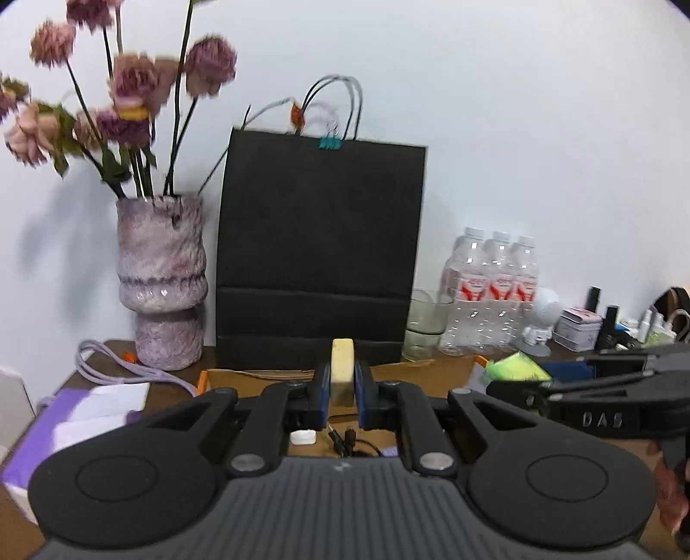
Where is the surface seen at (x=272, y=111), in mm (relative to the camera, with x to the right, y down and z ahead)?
(-99, -252, 398)

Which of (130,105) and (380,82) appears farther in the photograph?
(380,82)

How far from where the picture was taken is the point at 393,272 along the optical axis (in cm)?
41.0

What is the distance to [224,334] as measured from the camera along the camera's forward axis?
39.7cm

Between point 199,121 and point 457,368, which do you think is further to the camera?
point 199,121

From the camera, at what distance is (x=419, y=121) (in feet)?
1.546

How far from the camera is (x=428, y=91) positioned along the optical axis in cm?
45.7

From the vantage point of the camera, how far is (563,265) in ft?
1.971

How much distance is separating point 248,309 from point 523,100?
63.0 centimetres

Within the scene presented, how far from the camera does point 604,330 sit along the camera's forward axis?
1.872ft

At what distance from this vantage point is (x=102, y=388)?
0.222 m

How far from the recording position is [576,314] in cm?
58.6

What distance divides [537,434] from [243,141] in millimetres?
394

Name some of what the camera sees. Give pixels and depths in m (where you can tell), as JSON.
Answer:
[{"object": "small pale yellow block", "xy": [342, 370], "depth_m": 0.129}, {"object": "purple tissue pack", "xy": [73, 413]}, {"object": "packet", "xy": [515, 366], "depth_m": 0.198}, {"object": "orange cardboard box", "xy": [431, 371], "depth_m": 0.369}]

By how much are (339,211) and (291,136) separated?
0.376ft

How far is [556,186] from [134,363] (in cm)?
83.9

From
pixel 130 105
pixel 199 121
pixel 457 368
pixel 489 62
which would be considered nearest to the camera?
pixel 130 105

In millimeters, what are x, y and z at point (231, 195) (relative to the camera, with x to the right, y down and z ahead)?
(-133, -113, 358)
